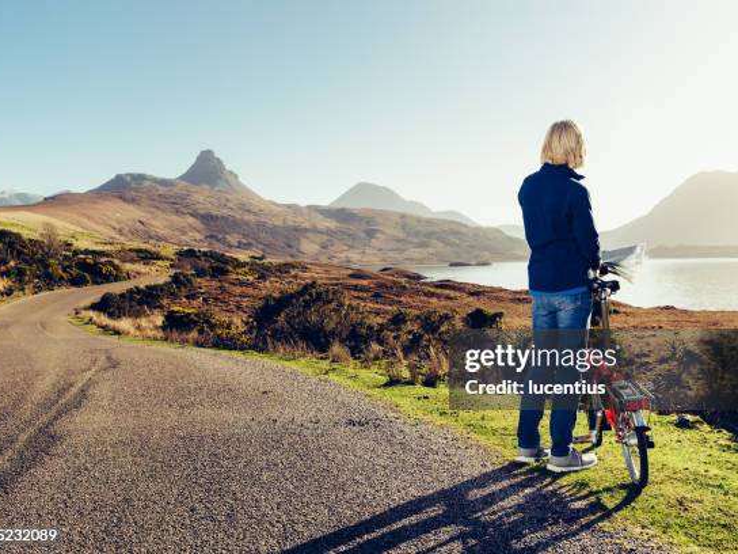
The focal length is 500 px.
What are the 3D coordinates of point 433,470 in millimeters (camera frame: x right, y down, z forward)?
(638, 1913, 4965)

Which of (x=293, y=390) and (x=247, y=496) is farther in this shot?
(x=293, y=390)

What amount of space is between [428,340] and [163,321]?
33.6 ft

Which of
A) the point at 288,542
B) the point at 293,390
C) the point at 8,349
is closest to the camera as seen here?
the point at 288,542

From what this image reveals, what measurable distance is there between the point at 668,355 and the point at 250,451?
13.5 meters

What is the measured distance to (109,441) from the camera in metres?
6.01

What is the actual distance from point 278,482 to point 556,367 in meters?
2.79

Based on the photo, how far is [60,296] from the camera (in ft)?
88.5

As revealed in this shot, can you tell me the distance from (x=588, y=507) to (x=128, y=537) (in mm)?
3602

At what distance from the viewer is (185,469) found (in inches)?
202

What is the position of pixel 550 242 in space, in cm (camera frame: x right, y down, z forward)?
(163, -31, 450)

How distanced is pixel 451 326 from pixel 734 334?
9.48 meters

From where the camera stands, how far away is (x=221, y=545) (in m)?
3.66

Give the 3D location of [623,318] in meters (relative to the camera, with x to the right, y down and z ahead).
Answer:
(14.26, 2.33, 28.03)

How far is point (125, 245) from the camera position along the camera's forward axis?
6667 cm

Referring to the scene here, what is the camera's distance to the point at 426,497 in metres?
4.35

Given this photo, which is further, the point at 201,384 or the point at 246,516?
the point at 201,384

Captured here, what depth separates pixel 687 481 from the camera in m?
4.51

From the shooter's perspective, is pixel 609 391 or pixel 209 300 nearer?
pixel 609 391

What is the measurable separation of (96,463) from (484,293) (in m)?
41.8

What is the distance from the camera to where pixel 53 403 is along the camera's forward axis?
7721 mm

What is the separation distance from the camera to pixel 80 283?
112 ft

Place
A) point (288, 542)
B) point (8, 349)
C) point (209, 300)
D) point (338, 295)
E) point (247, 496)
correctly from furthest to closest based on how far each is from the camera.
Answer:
1. point (209, 300)
2. point (338, 295)
3. point (8, 349)
4. point (247, 496)
5. point (288, 542)
